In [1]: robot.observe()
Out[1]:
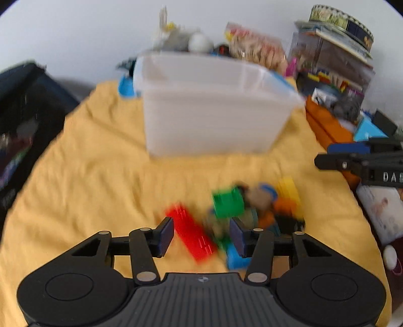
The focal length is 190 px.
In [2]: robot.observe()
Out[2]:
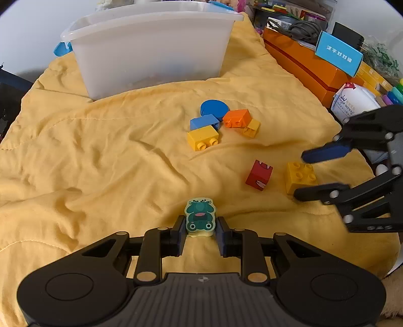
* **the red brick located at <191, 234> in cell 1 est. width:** 3 centimeters
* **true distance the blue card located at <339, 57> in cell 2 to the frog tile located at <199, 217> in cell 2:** 38 centimeters
